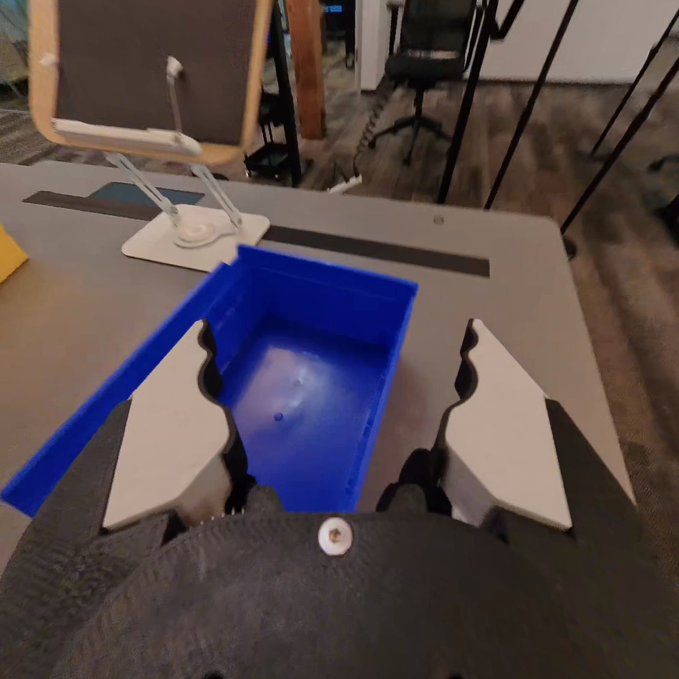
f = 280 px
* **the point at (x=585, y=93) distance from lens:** 306.5 cm
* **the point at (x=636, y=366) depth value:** 111.3 cm
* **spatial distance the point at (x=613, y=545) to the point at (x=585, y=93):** 479.6 cm
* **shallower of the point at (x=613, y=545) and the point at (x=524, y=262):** the point at (x=613, y=545)
